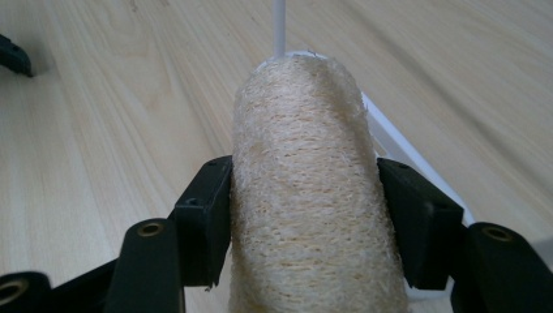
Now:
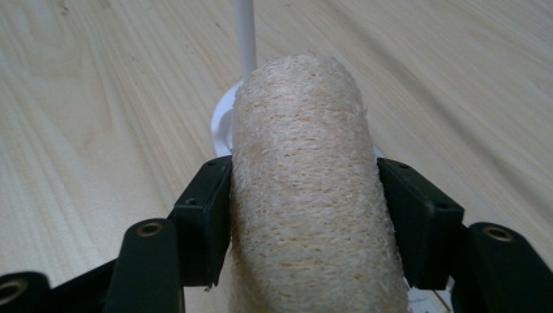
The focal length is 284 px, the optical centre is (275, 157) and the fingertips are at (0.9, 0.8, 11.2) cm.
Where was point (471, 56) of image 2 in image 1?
[463, 44]
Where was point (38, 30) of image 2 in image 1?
[115, 22]
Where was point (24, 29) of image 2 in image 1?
[105, 21]
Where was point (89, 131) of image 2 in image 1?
[154, 94]
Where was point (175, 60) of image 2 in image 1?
[219, 45]
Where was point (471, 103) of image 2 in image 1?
[461, 81]
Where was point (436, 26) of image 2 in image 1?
[434, 20]
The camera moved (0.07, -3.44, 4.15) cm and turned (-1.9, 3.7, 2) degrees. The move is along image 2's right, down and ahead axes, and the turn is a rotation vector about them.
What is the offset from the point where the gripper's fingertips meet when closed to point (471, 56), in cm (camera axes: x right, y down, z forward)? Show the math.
Same point in image 1: (463, 44)
Lens distortion: small
With the camera's turn undone = (463, 44) rotated by (1.9, -3.7, -2) degrees = (436, 32)
Shift in x = 436 - 471 = -35 px
Pixels from centre = 436 - 275 = 161 px
Depth = (focal length · move right - pixels from centre · move ahead) / shift = (284 · 0.07 - 161 · 4.15) / (-35) = (19.88 - 668.15) / (-35) = -648.27 / (-35) = 18.5 cm
Right of the camera = (x - centre x) · depth / focal length = (471 - 275) · 18.5 / 284 = 12.8 cm
Down from the camera = (y - centre y) · depth / focal length = (56 - 157) · 18.5 / 284 = -6.6 cm
From the fingertips = (right, down, depth) - fingertips = (12.8, -6.6, 18.5) - (0.9, 0.8, 11.2) = (11.9, -7.4, 7.3) cm
Between the fingers? no
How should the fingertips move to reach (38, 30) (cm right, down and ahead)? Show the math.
Same point in image 1: (115, 22)
Lens distortion: small
With the camera's turn undone = (115, 22) rotated by (1.9, -3.7, -2) degrees = (82, 11)
Shift in x = 82 - 38 = 44 px
Pixels from centre = 82 - 275 = -193 px
Depth = (focal length · move right - pixels from centre · move ahead) / shift = (284 · 0.07 - (-193) · 4.15) / 44 = (19.88 - (-800.95)) / 44 = 820.83 / 44 = 18.7 cm
Right of the camera ≈ -15.8 cm
Down from the camera ≈ -8.4 cm
From the fingertips = (right, down, depth) - fingertips = (-15.8, -8.4, 18.7) - (0.9, 0.8, 11.2) = (-16.7, -9.2, 7.5) cm
Between the fingers? no
